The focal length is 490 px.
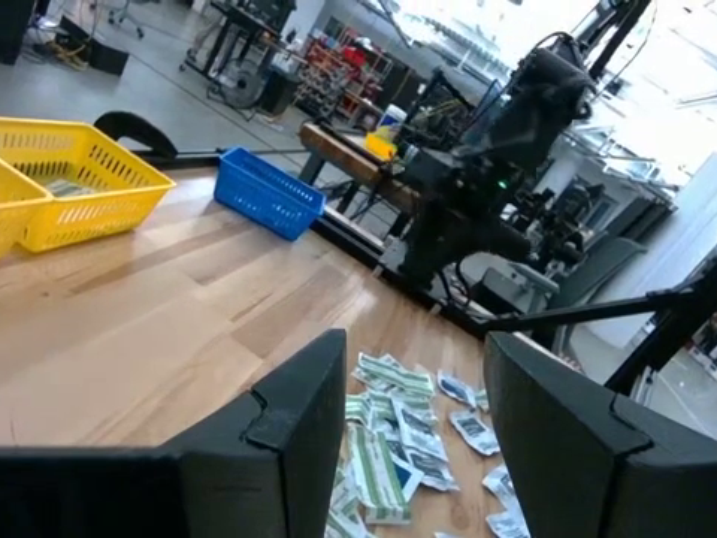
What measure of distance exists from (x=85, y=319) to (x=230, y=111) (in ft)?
15.056

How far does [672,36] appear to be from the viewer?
3.742 m

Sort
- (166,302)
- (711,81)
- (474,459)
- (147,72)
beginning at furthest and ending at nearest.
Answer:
(147,72) → (711,81) → (474,459) → (166,302)

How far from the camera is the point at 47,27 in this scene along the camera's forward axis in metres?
3.322

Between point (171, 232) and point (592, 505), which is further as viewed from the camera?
point (171, 232)

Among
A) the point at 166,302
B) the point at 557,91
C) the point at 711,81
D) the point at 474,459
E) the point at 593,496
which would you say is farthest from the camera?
the point at 711,81

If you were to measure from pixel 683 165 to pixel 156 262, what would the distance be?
4515mm

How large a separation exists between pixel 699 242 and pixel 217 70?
4.212 m

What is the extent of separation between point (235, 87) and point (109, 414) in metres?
4.538

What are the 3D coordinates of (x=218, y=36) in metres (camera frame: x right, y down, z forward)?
(-1.272, -2.120, 4.453)

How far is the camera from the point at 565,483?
0.069 metres

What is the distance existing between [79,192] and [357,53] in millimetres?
4047

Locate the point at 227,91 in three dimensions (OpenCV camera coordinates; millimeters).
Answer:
(-1174, -1594, 4398)

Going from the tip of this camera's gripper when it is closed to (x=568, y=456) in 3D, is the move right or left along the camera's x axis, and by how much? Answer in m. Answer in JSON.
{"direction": "right", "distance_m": 0.017}

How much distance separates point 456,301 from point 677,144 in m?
4.098

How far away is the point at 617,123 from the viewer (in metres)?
4.012

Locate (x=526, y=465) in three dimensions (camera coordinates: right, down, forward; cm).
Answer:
(2.9, 3.3, 8.1)

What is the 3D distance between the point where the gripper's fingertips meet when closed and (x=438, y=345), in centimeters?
54.8

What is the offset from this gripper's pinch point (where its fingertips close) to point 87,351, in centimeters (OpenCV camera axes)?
(-18.8, 3.3, 20.6)

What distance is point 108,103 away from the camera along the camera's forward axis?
3.204 metres

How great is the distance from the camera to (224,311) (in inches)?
17.40

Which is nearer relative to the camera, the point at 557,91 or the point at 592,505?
the point at 592,505

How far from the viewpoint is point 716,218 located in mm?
3355

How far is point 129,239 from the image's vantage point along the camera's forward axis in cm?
45.6

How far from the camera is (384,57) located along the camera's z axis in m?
4.047

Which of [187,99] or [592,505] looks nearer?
[592,505]

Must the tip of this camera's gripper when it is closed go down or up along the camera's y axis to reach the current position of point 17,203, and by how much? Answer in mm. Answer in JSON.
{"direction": "up", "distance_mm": 61}
